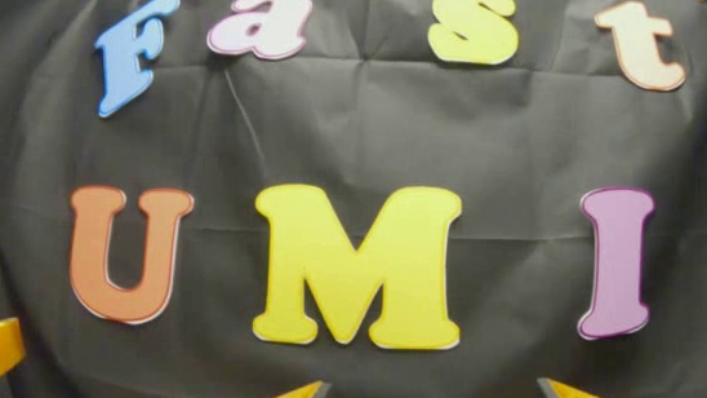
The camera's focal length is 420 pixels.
Q1. Give me the depth of pixel (607,231).
(A) 66.3 cm (B) 31.6 cm (C) 139.0 cm
A1. A

Q2. How far off is pixel (632,315) from pixel (160,341)?
(A) 181.6 cm (B) 88.5 cm
A2. B

Q3. Straight-line distance, pixel (164,63) to pixel (607,231)?
(A) 102.8 cm (B) 57.9 cm
A3. A

Q4. Give me the range from the camera to pixel (164,63).
(A) 43.2 cm (B) 84.8 cm (C) 166.3 cm
A4. B

